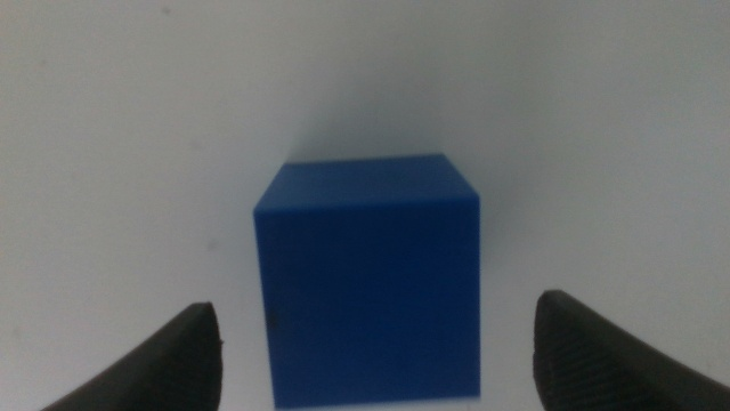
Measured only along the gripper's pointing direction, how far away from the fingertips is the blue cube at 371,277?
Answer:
1.1 cm
